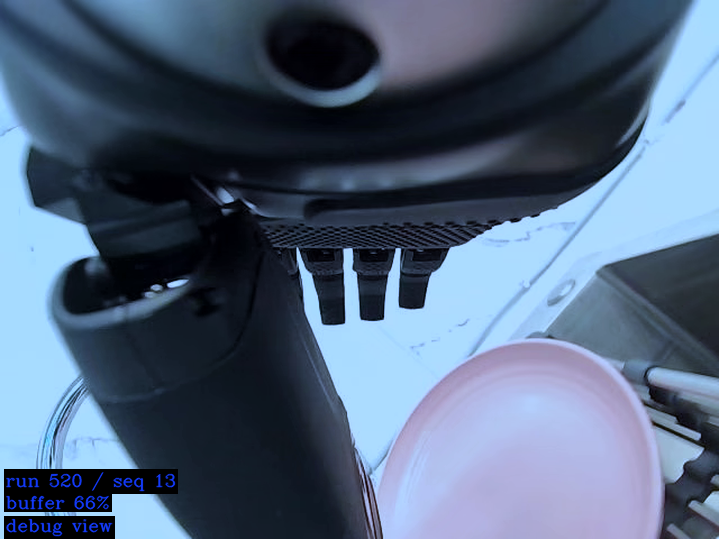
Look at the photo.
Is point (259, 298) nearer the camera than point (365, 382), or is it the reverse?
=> point (259, 298)
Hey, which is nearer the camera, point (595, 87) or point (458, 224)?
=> point (595, 87)
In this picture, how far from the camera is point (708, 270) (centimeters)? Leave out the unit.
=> 23
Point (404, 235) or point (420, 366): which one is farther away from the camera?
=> point (420, 366)
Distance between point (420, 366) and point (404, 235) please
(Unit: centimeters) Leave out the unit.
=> 45
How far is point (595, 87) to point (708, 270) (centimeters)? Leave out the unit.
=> 28
